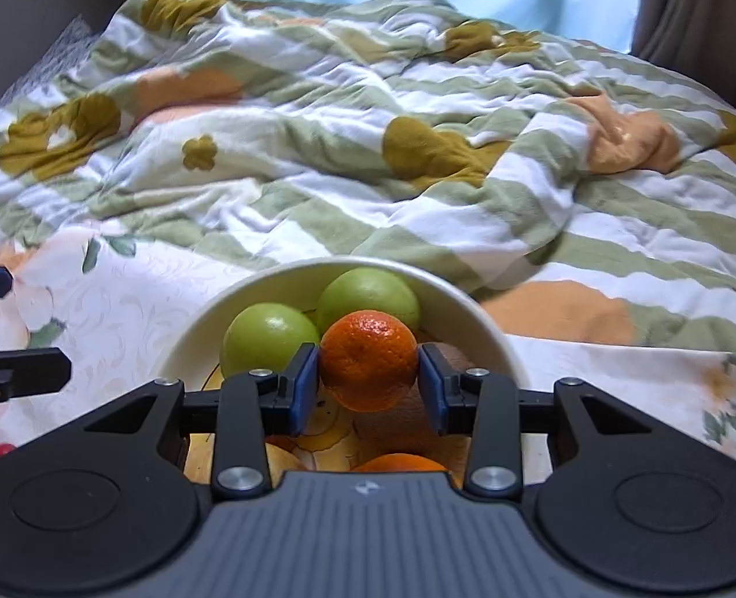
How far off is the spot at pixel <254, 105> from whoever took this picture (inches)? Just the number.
27.6
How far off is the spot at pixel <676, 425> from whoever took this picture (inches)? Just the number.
7.8
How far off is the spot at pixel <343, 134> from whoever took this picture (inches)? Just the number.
23.1
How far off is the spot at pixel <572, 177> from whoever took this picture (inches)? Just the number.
21.3
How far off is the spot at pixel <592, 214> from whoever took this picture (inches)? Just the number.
21.2
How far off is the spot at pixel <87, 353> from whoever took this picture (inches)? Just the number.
9.9
